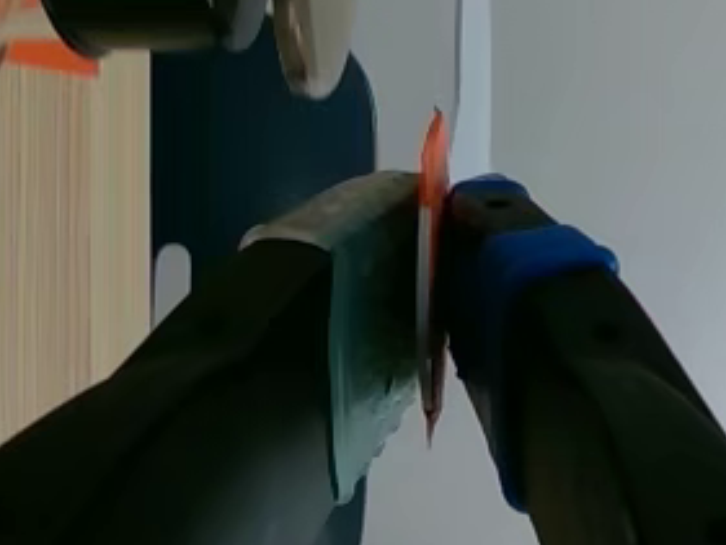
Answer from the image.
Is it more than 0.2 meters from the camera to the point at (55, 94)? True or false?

True

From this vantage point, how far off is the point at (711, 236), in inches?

54.7

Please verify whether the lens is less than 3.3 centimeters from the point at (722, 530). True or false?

False

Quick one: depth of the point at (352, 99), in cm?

92.9

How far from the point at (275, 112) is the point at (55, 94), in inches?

17.7

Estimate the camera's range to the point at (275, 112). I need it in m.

0.881

